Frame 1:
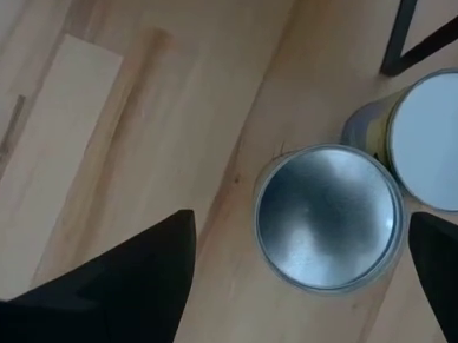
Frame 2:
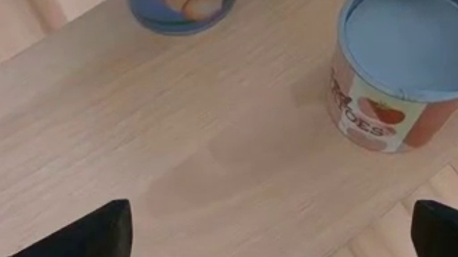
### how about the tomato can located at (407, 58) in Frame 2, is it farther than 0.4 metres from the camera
Nope.

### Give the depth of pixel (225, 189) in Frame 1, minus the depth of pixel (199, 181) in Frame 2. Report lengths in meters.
0.037

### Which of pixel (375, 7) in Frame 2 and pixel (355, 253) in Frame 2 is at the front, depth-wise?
pixel (375, 7) in Frame 2

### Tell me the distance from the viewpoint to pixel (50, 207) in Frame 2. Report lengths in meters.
0.230

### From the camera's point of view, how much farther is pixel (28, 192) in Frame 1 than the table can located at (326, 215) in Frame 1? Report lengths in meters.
0.103

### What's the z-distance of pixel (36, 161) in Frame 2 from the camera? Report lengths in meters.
0.241

